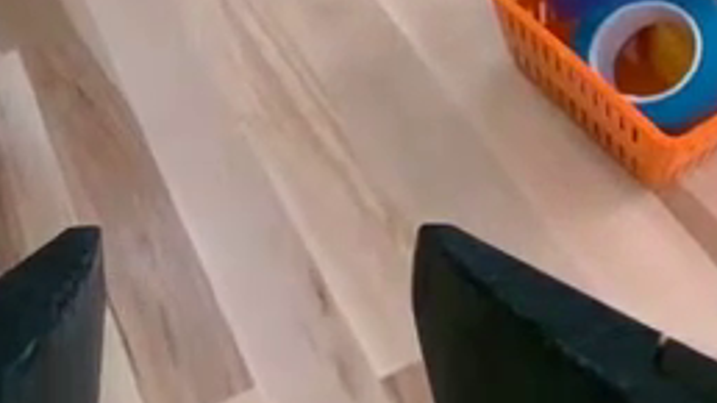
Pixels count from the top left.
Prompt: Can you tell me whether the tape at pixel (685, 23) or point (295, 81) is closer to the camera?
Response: The tape at pixel (685, 23).

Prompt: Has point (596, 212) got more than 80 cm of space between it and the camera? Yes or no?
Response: No.

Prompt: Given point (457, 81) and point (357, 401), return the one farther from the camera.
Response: Point (457, 81).

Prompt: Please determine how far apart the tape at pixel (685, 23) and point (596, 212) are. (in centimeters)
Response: 8.1 cm.

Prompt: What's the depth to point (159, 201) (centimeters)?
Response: 40.8 cm.

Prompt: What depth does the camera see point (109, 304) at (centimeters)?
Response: 38.4 cm.

